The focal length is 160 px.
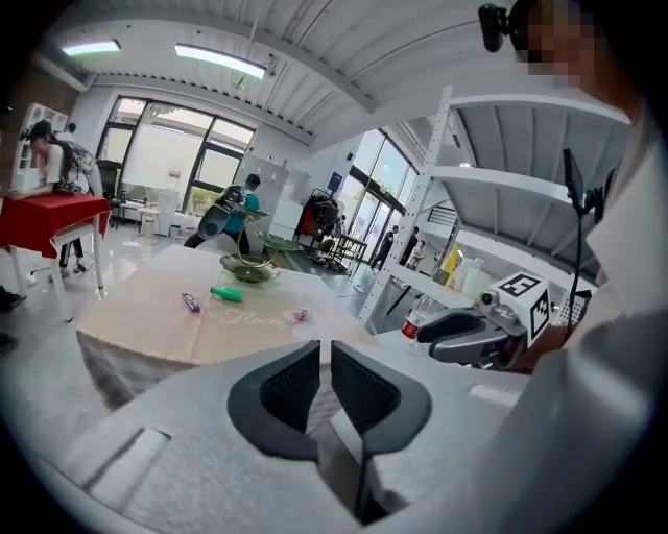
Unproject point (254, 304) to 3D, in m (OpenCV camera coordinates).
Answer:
(-0.241, 0.126, 0.461)

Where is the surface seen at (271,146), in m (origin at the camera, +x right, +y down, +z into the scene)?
(-1.199, -2.413, 2.676)

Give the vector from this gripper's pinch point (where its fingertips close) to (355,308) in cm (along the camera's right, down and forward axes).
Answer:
(30.2, 50.0, 181.4)

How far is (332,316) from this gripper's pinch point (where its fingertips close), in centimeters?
49.3

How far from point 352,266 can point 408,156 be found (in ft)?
15.44

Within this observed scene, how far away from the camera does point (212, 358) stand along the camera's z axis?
0.776 feet

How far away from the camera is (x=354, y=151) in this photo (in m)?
3.67

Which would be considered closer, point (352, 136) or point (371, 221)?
point (352, 136)

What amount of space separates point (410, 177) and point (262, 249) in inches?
237.98

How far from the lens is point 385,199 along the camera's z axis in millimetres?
5126

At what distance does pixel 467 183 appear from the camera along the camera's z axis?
1.359 feet

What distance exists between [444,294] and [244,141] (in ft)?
13.49

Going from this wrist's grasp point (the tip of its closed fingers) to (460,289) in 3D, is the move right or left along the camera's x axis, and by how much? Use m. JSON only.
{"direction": "right", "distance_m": 0.509}

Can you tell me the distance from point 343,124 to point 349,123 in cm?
13.6

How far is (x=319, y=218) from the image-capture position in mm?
3257

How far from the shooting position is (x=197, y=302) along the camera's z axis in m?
0.35

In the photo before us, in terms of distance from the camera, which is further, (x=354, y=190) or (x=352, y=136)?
(x=354, y=190)

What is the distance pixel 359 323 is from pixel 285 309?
29.6 centimetres

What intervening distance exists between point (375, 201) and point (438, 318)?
548.0cm

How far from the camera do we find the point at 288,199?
3033 mm

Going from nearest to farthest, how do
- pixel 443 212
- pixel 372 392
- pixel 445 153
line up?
pixel 372 392 < pixel 445 153 < pixel 443 212

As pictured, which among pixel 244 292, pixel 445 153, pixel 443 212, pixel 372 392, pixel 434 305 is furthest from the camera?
pixel 443 212

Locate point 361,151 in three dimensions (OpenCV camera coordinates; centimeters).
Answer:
(91.0, -330.9, 401.1)

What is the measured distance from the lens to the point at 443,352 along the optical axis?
14.4 cm

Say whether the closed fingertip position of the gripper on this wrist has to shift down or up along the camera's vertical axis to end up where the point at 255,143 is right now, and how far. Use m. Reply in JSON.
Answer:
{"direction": "up", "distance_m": 2.452}

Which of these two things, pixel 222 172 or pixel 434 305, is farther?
pixel 222 172

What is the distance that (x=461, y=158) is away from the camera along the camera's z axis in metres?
3.76
